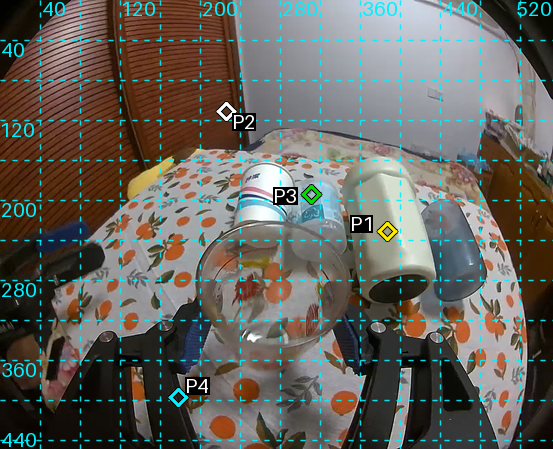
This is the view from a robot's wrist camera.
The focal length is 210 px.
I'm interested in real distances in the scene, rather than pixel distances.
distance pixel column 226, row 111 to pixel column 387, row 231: 1.220 m.
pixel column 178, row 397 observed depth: 0.044 m.
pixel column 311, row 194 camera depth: 0.216 m.
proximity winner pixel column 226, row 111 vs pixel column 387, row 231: Pixel column 387, row 231.
